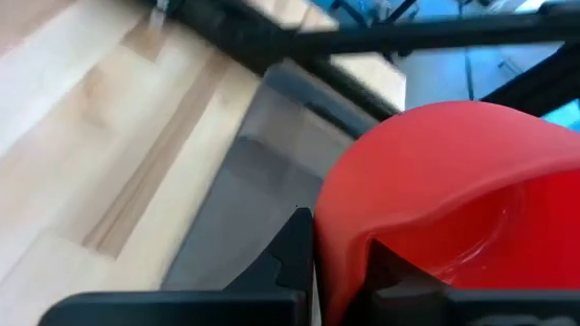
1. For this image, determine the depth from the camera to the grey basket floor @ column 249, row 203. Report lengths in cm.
27.5 cm
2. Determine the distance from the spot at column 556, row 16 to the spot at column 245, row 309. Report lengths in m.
0.312 m
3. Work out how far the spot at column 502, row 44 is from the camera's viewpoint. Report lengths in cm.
26.5 cm
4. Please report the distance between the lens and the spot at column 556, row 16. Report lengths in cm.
24.5 cm
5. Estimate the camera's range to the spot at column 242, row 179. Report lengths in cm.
28.2 cm
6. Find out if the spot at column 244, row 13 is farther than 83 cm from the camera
No
